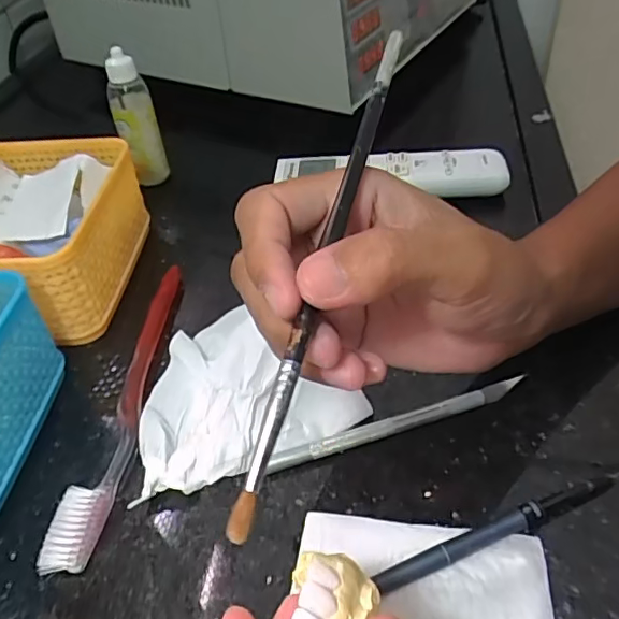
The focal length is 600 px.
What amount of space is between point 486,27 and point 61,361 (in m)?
0.77

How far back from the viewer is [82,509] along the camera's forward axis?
0.845 ft

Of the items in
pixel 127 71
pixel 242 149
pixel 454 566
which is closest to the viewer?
pixel 454 566

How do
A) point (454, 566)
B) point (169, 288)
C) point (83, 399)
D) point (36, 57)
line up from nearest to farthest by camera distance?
point (454, 566) < point (83, 399) < point (169, 288) < point (36, 57)

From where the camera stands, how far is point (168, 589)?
0.783 feet

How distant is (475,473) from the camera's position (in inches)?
10.52

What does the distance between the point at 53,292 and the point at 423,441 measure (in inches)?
8.06

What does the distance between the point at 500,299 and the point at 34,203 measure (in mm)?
308

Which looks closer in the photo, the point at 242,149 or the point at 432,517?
the point at 432,517

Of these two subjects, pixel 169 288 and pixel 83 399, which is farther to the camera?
pixel 169 288

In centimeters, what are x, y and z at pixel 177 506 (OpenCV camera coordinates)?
(-5.8, 8.7, 26.4)

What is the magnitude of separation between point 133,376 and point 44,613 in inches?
4.51

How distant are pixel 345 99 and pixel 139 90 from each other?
0.17 meters

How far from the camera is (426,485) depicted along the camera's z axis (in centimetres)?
26.4

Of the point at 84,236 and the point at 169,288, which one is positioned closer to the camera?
the point at 84,236

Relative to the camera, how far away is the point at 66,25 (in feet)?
2.02

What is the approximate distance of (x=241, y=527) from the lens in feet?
0.52

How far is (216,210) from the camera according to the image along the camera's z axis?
661mm

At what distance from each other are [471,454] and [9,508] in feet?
0.70

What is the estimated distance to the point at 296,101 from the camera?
0.53 meters

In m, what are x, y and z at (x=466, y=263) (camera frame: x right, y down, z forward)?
(0.048, -0.014, 0.184)

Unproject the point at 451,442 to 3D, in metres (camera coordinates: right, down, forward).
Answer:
(0.066, 0.062, 0.279)

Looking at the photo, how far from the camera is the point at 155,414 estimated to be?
290 mm
